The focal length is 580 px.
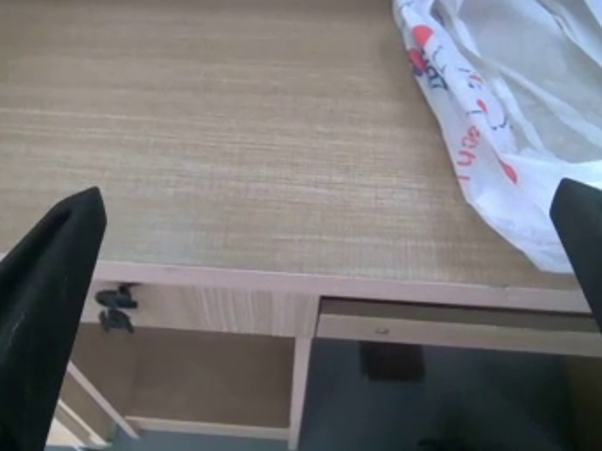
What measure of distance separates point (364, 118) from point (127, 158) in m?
0.183

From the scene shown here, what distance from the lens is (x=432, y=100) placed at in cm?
44.5

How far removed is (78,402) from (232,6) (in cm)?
57.1

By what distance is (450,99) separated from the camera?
0.428 meters

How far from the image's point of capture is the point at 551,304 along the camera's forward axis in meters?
0.399

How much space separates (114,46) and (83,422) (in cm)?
59.4

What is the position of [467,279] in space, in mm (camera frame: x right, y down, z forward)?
(107, 36, 387)

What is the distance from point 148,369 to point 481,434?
57.7 centimetres

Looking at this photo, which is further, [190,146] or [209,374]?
[209,374]

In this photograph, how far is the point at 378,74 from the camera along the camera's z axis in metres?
0.491

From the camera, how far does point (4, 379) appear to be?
8.2 cm

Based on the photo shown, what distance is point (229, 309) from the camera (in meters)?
0.471

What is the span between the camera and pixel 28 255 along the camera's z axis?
0.336ft

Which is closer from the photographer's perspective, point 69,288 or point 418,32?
point 69,288

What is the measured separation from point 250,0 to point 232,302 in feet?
0.914

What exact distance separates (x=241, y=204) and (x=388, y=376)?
0.747 metres

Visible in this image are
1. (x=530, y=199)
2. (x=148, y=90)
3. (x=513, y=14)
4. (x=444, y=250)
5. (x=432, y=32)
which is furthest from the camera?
(x=513, y=14)

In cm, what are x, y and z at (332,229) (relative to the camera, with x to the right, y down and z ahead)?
(2.1, 0.3, 40.3)

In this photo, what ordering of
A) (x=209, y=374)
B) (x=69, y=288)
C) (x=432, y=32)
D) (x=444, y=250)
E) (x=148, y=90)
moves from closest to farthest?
(x=69, y=288) < (x=444, y=250) < (x=432, y=32) < (x=148, y=90) < (x=209, y=374)

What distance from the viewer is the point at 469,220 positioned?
16.27 inches

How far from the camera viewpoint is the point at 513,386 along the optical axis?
3.529ft

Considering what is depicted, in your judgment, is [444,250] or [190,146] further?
[190,146]

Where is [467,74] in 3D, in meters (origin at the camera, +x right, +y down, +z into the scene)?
(0.109, -0.099, 0.395)
